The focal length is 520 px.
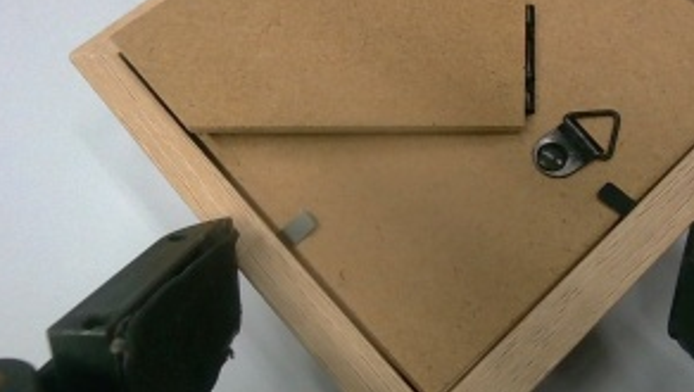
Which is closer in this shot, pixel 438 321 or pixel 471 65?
pixel 438 321

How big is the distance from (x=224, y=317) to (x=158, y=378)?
0.76 inches

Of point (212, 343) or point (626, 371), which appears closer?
point (212, 343)

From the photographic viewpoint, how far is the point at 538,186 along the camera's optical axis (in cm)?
10.3

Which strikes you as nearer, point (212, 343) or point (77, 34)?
point (212, 343)

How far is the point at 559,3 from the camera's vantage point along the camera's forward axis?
12.7 cm

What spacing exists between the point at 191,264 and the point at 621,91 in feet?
0.315

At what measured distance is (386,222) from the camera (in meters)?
0.104

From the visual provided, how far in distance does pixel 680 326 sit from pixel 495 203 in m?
0.040

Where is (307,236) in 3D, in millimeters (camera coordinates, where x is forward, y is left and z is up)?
(105, 8, -8)

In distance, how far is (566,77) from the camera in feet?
0.379

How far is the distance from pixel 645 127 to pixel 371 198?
2.38 inches

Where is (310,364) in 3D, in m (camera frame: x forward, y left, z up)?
(0.129, 0.009, -0.042)

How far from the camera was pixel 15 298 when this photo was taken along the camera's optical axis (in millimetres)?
148

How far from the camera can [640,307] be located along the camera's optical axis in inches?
4.72

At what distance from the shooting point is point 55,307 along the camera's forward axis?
0.476 feet

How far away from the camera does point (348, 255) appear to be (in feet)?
0.335

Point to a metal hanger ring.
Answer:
(576, 143)
